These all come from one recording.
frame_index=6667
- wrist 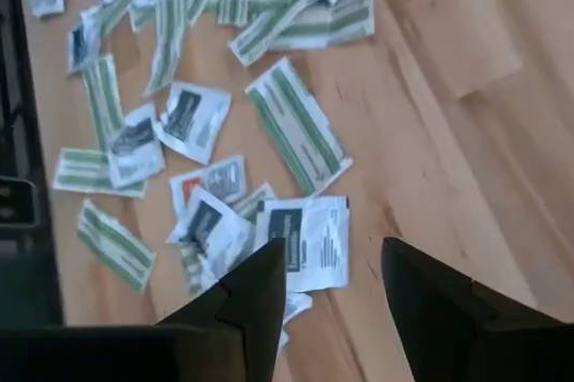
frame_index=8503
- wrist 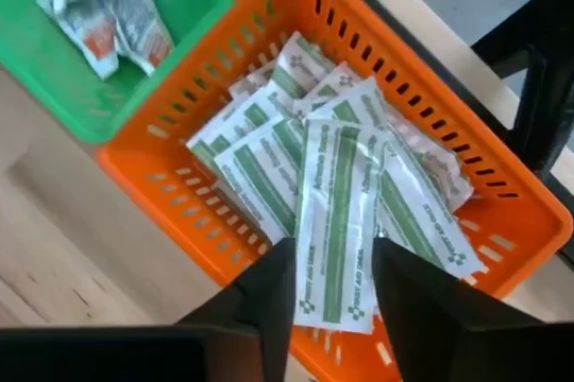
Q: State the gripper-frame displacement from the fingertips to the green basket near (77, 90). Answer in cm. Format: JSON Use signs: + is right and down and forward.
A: {"right_cm": -10.8, "down_cm": -4.5, "forward_cm": 5.5}
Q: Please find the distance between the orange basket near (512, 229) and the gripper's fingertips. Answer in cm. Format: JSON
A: {"result_cm": 8.1}
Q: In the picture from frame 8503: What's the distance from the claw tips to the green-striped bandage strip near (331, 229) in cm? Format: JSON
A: {"result_cm": 3.1}
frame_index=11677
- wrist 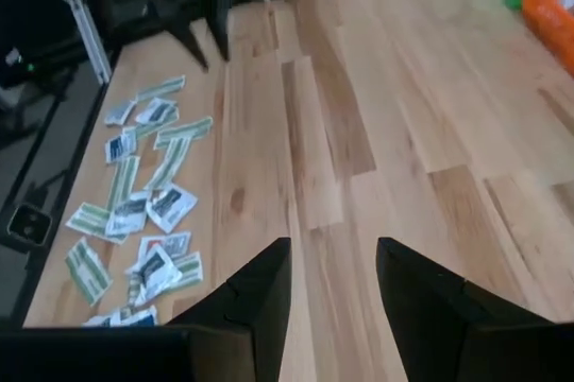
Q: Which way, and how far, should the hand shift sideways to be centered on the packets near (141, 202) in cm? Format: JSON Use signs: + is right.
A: {"right_cm": -20.9}
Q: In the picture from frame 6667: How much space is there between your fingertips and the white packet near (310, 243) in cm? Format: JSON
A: {"result_cm": 8.3}
